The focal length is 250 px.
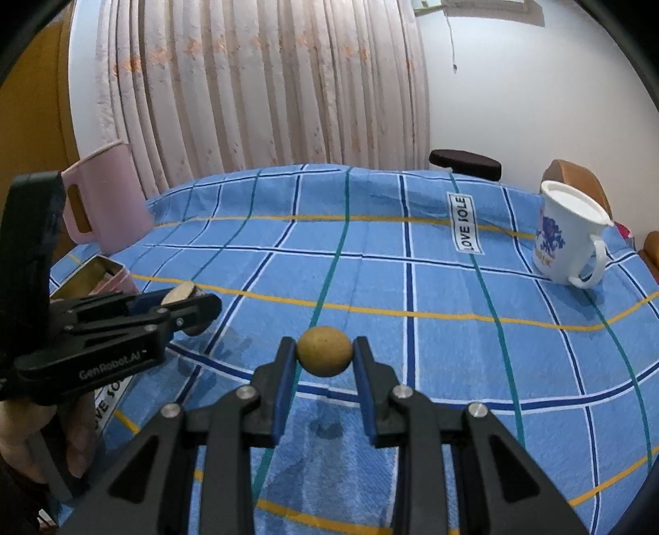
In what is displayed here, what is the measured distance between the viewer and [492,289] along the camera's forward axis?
0.670 feet

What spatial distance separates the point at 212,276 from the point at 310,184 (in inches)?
7.67

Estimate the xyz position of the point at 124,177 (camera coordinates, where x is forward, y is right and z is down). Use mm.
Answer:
(347, -385, -204)

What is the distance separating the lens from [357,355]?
10.5 cm

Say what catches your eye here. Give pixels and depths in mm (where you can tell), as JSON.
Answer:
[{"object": "small round yellow-brown fruit", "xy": [325, 350], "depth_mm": 108}, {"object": "tin", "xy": [111, 271]}, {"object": "pink jug", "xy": [107, 197]}]

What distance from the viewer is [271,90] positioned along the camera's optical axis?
3.301 feet

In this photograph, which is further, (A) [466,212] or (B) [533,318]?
(A) [466,212]

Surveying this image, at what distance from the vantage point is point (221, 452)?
0.163ft

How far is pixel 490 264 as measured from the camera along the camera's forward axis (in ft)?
0.771

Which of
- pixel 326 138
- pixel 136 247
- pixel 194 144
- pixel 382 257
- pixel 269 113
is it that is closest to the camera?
pixel 382 257

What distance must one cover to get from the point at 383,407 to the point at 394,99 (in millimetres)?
2182

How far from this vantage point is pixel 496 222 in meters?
0.266

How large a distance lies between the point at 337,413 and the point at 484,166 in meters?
2.013

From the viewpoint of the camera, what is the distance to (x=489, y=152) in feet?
5.620

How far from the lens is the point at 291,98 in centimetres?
110.2

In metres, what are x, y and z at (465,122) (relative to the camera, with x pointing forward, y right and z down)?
(1.715, 1.336, -1.485)

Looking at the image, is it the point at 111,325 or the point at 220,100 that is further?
the point at 220,100

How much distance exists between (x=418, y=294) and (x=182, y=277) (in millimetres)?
261
